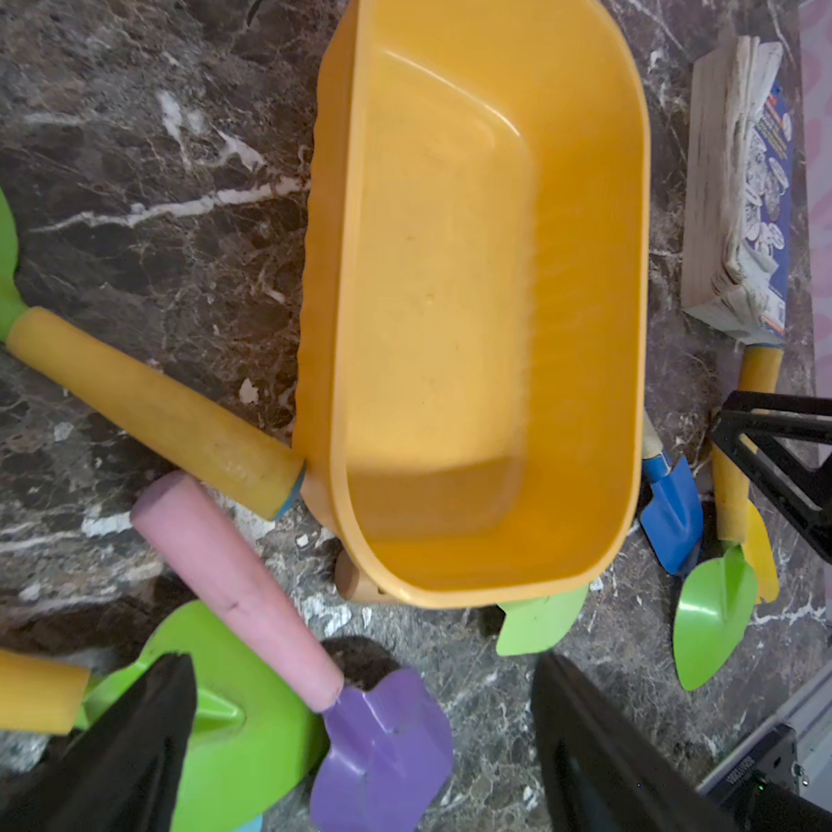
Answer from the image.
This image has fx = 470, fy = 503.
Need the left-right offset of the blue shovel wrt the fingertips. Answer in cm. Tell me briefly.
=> It's 22.7 cm right.
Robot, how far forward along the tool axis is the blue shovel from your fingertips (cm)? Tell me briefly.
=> About 20.9 cm, forward only.
